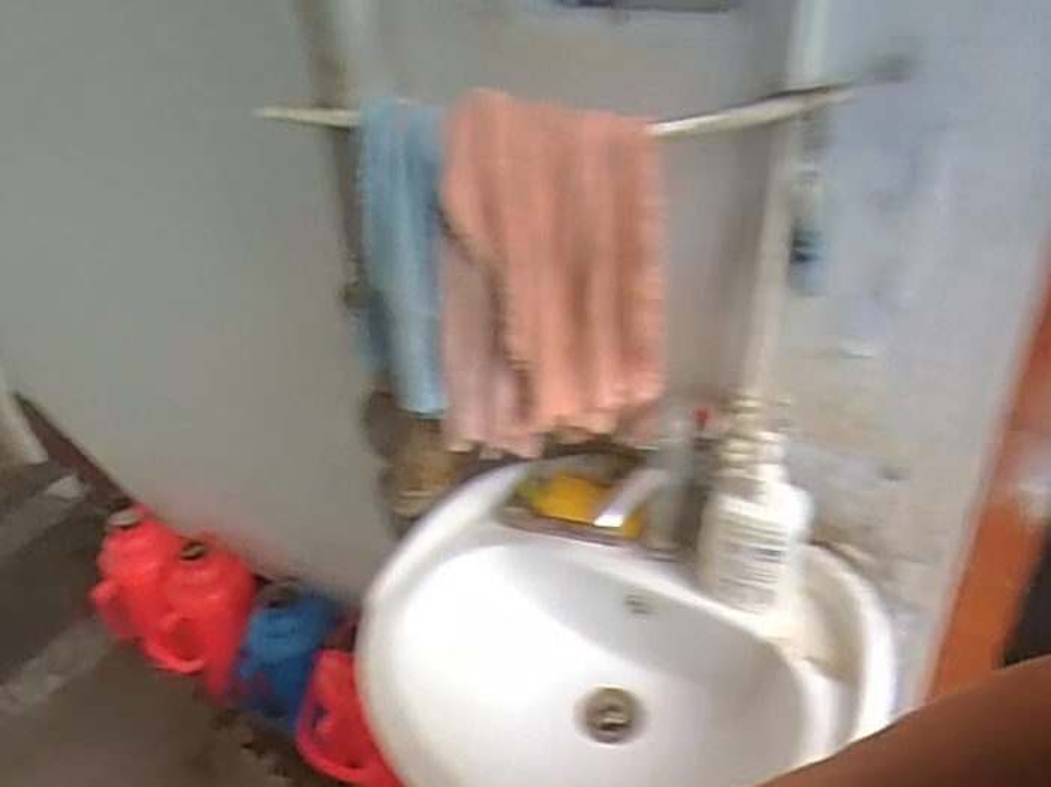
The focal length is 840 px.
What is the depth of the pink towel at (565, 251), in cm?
74.6
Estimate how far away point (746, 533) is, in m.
0.774
